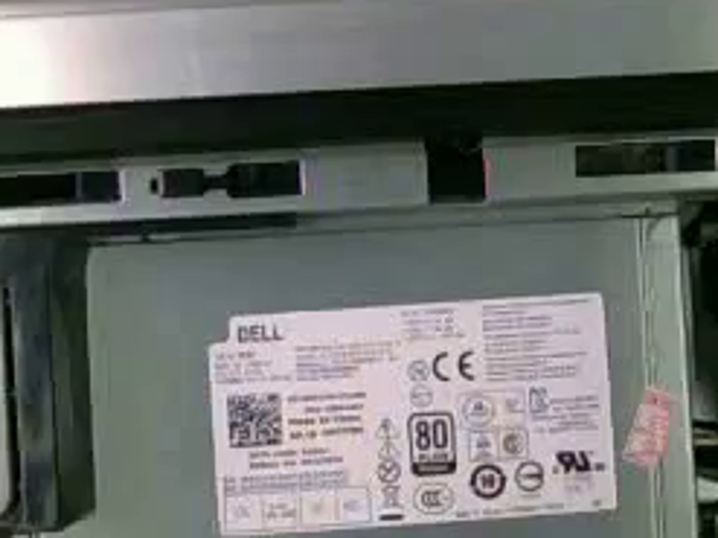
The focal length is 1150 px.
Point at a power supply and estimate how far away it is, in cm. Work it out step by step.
Location: (347, 423)
Opposite edges: (91, 437), (686, 403)
Size in the image = √((686 − 91)² + (437 − 403)²) = 596 px
Actual size ≈ 11.6 cm
Depth = focal length × actual size ÷ size in the image = 1150 × 11.6 ÷ 596 = 22.4 cm
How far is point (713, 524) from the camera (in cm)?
36.4
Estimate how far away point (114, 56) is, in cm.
38.4
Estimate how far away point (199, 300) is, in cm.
22.3
